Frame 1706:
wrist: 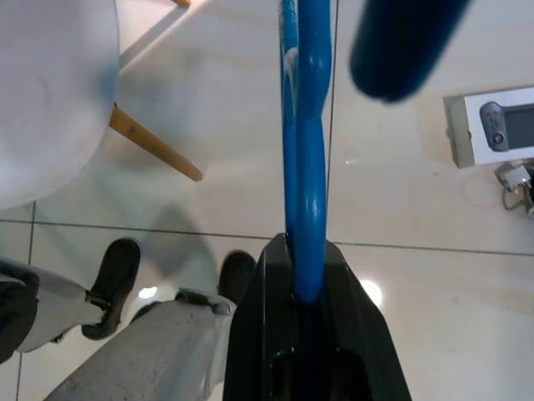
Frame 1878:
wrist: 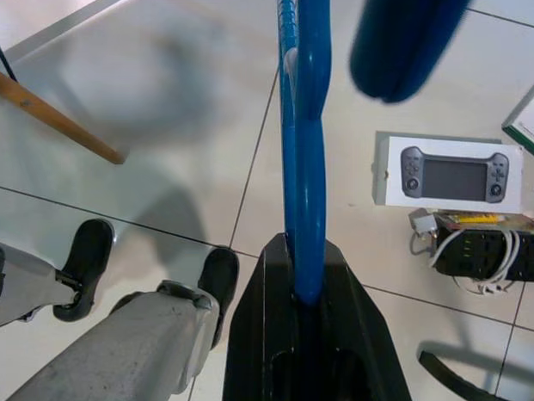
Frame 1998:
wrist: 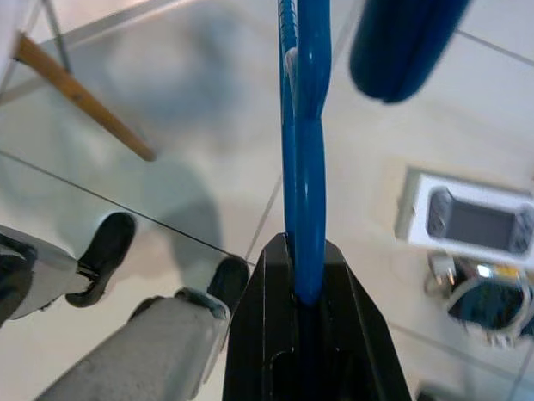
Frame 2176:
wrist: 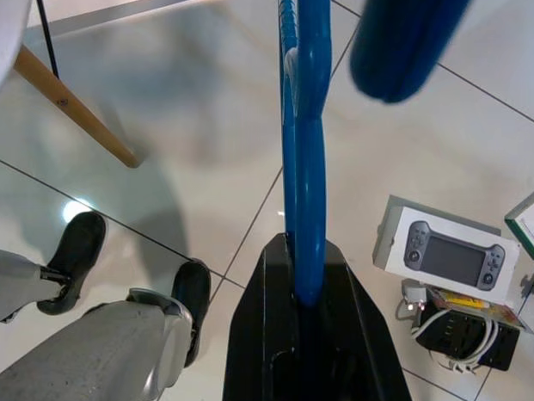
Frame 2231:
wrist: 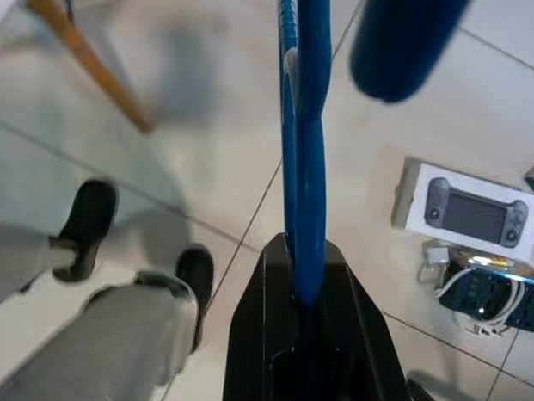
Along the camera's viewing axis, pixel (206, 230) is 62.5 centimeters out.
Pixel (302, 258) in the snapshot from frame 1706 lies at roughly 7.0 centimeters from the camera.
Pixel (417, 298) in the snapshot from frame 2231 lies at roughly 63.5 centimeters from the camera.
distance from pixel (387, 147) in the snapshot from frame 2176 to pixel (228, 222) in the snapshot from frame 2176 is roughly 32.8 centimeters
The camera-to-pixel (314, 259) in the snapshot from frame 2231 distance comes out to 6.9 centimeters.
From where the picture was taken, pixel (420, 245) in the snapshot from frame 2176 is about 60.4 centimeters away.
